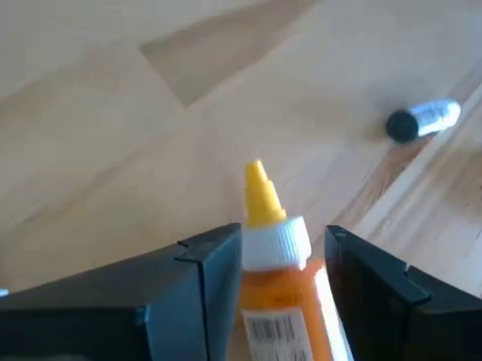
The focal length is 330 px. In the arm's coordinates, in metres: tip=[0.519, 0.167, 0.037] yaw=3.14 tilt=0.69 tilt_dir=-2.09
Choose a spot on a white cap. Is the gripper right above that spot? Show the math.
White cap: at (276, 244)
Spot straight below the gripper: (278, 239)
Gap right in the picture ≈ -0.001 m
Gap up in the picture ≈ -0.002 m
Picture right, in the arm's axes = (cos(yaw), sin(yaw)) = (cos(3.14), sin(3.14)) = (-1.000, 0.002)
Picture up, in the arm's axes = (-sin(yaw), cos(yaw)) = (-0.002, -1.000)
Move = gap right × picture right + gap up × picture up = -0.001 × (-1.000, 0.002) + (-0.002) × (-0.002, -1.000) = (0.001, 0.002) m
Target = tip + move = (0.519, 0.167) + (0.001, 0.002) = (0.520, 0.169) m
Distance to move = √(0.001² + 0.002²) = 0.002 m
Lined up (within 0.02 m)? 0.002 < 0.02, so yes
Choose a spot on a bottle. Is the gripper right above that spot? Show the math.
Bottle: at (415, 122)
Spot straight below the gripper: (278, 239)
Gap right in the picture ≈ 0.083 m
Gap up in the picture ≈ 0.061 m
Picture right, in the arm's axes = (cos(yaw), sin(yaw)) = (cos(3.14), sin(3.14)) = (-1.000, 0.002)
Picture up, in the arm's axes = (-sin(yaw), cos(yaw)) = (-0.002, -1.000)
Move = gap right × picture right + gap up × picture up = 0.083 × (-1.000, 0.002) + 0.061 × (-0.002, -1.000) = (-0.083, -0.061) m
Target = tip + move = (0.519, 0.167) + (-0.083, -0.061) = (0.436, 0.106) m
Distance to move = √((-0.083)² + (-0.061)²) = 0.103 m
Lined up (within 0.02 m)? 0.103 ≥ 0.02, so no
